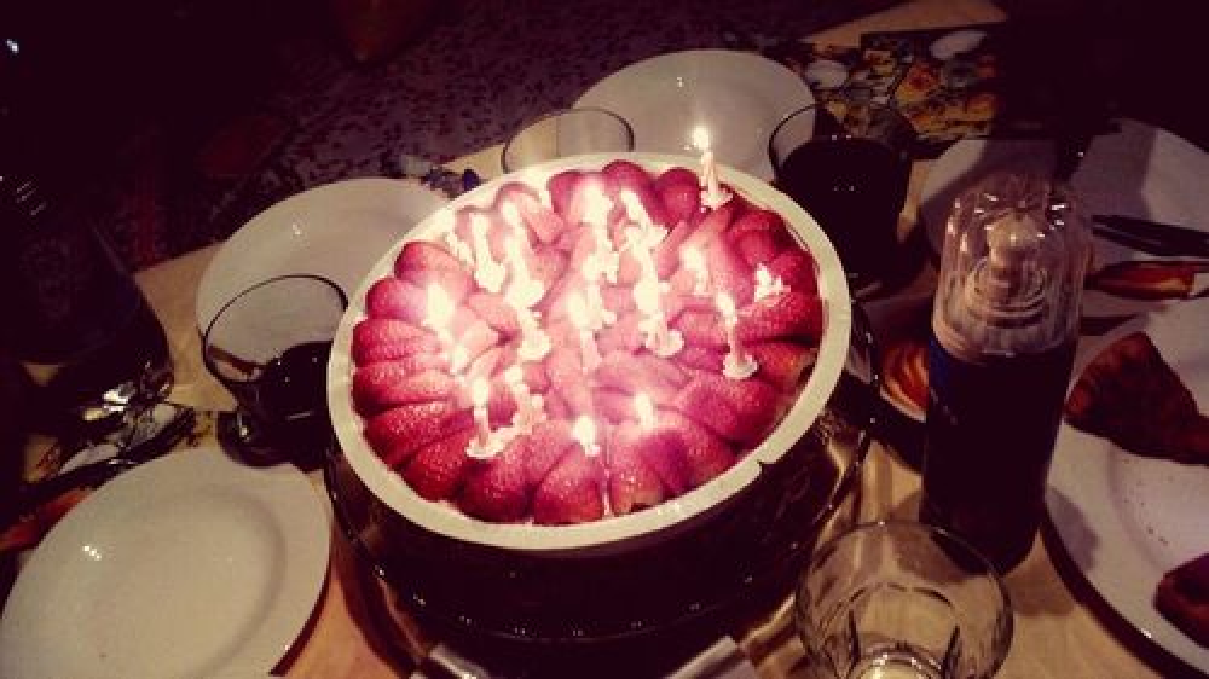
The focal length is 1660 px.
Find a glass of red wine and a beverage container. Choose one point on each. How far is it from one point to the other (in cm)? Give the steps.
Glass of red wine: at (276, 368), depth ≈ 84.4 cm
Beverage container: at (999, 358), depth ≈ 66.5 cm
Difference in the image plane ≈ 32.5 cm
Depth difference = 84.4 − 66.5 = 17.9 cm
Distance = √(difference in the image plane² + depth difference²) = √(32.5² + 17.9²) = 37.1 cm
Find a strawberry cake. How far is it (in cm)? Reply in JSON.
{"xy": [586, 344], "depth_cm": 76.8}
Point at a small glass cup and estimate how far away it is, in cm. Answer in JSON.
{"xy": [903, 607], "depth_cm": 72.4}
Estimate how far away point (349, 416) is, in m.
0.77
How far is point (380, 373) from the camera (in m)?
0.77
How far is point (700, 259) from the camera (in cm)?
80.1
